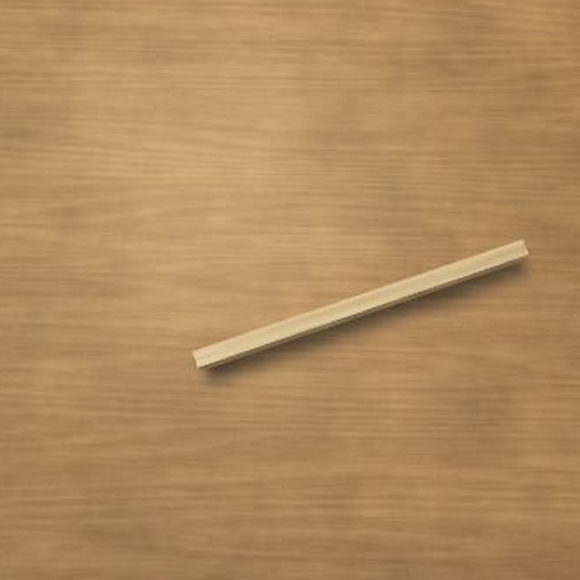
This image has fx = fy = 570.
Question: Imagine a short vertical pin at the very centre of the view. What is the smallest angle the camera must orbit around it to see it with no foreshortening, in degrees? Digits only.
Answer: 77

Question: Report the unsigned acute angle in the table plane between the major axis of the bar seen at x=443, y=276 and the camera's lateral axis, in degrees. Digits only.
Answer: 18

